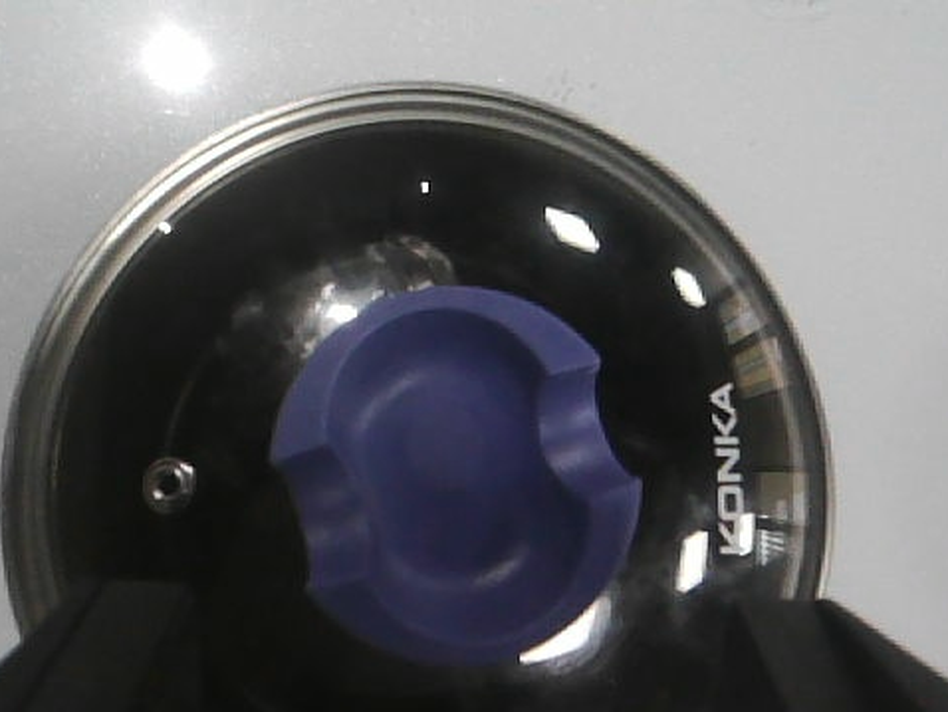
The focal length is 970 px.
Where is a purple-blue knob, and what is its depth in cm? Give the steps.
Location: (463, 494)
Endpoints: (404, 293), (509, 660)
Size in the image = √((509 − 404)² + (660 − 293)²) = 382 px
Real size ≈ 6.2 cm
Depth = focal length × real size ÷ size in the image = 970 × 6.2 ÷ 382 = 15.7 cm
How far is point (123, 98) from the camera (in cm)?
29.7
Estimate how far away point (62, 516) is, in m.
0.199
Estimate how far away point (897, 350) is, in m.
0.316
